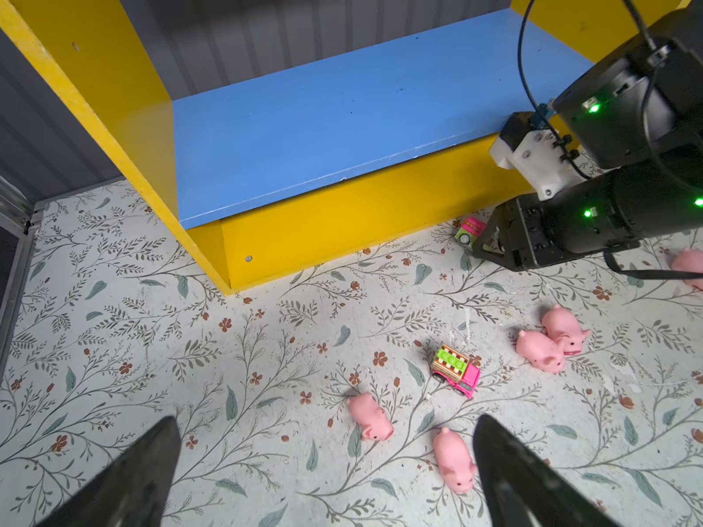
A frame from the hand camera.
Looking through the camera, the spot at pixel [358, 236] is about 42.1 centimeters away.
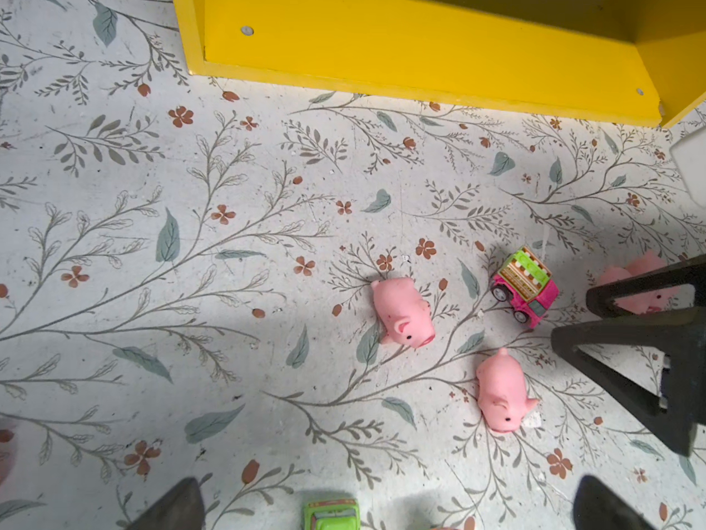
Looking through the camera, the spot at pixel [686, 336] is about 15.0 centimeters away.
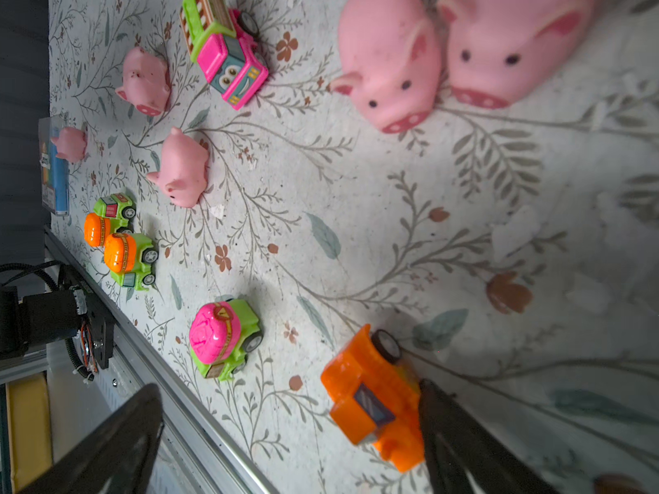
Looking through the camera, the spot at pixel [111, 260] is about 20.4 centimeters away.
